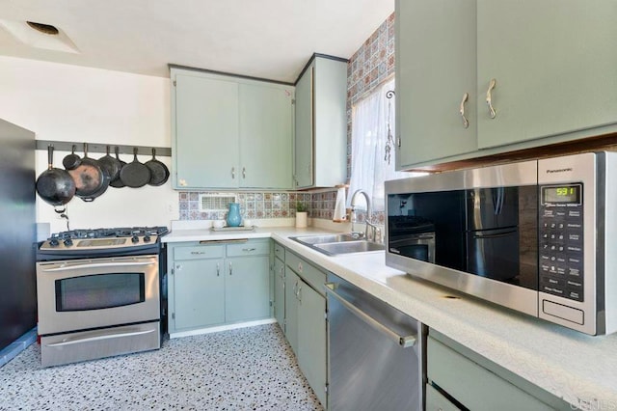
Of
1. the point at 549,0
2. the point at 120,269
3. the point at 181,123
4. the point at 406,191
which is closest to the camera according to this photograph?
the point at 549,0

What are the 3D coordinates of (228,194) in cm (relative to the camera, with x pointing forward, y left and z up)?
(289, 87, 12)

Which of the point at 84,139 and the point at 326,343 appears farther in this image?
the point at 84,139

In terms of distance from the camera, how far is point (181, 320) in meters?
2.24

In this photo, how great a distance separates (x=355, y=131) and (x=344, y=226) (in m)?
0.82

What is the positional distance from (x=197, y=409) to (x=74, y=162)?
239cm

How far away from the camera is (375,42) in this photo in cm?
195

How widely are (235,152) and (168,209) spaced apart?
0.93 meters

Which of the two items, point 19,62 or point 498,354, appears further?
point 19,62

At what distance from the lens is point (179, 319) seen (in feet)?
7.35

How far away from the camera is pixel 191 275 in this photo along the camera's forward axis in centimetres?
225

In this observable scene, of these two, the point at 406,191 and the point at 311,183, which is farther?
the point at 311,183

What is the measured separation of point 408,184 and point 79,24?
2505mm

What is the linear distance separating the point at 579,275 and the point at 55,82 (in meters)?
3.68

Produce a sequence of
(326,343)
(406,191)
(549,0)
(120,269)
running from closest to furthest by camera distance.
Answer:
(549,0), (406,191), (326,343), (120,269)

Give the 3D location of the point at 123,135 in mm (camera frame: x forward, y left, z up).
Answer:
(2621, 1841, 697)

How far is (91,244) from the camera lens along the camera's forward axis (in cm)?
200

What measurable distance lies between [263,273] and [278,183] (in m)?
0.93

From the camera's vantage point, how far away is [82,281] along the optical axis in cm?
196

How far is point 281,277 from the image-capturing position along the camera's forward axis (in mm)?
2211

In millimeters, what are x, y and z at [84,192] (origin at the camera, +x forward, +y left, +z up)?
(2471, 2107, 122)

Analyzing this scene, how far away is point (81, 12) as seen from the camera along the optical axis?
68.6 inches

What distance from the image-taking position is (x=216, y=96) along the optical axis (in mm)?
2551
